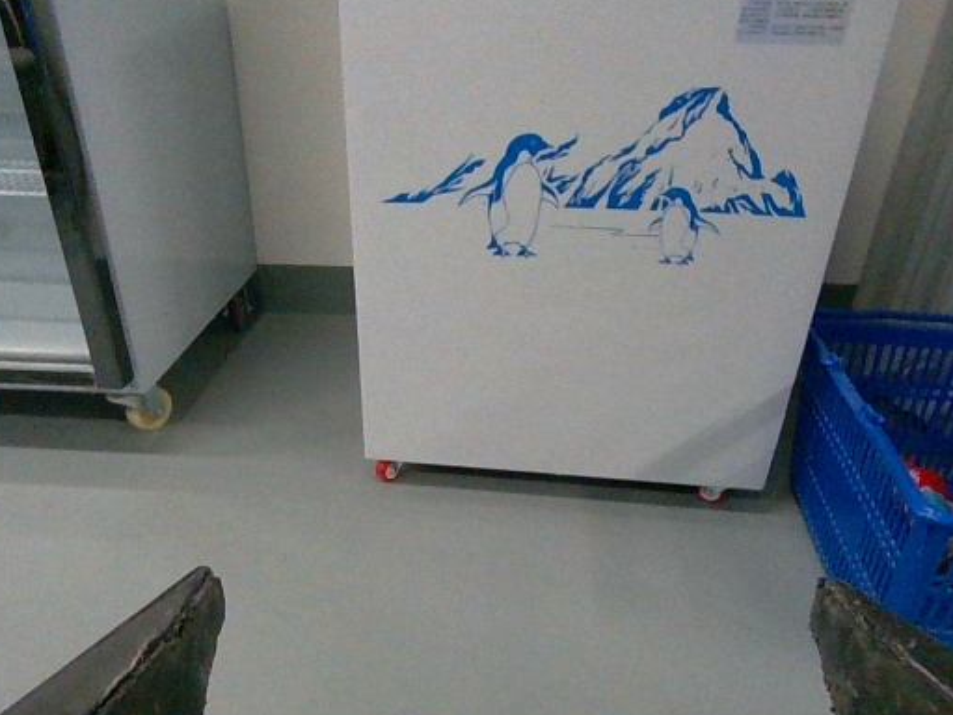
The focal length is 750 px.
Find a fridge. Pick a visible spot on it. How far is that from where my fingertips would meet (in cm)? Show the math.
Where the fingertips would meet: pixel (515, 600), depth: about 10.2 cm
Fridge: pixel (600, 231), depth: about 74.8 cm
Forward = object depth - fingertip depth = 74.8 - 10.2 = 64.6 cm
Right of the fingertips: about 14.2 cm
Down from the fingertips: about -23.5 cm
Straight-line distance = sqrt(forward^2 + right^2 + down^2) = sqrt(64.6^2 + 14.2^2 + (-23.5)^2) = 70.2 cm
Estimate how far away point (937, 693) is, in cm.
7.6
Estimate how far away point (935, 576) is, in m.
0.632
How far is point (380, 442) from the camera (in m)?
0.907
